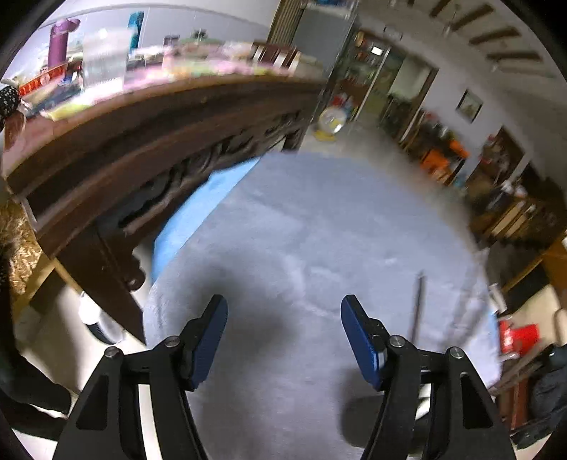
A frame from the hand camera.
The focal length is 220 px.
> The surface at (162, 110) — depth?
about 20.7 centimetres
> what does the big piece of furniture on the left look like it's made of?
dark wood
> the surface at (331, 137) vs the surface at (415, 223), which is further away
the surface at (331, 137)
> How far away does the dark carved wooden sideboard near (140, 169) sit from the point where this was shot?
about 22.8 centimetres
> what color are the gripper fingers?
black
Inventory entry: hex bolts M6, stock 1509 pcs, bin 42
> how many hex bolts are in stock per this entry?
There are 1509 pcs of M6 hex bolts in stock.
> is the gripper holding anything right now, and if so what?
nothing, it looks empty
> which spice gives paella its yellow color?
saffron
> how far past the surface at (173, 105) is the surface at (432, 221), depth-wise
about 38.8 centimetres
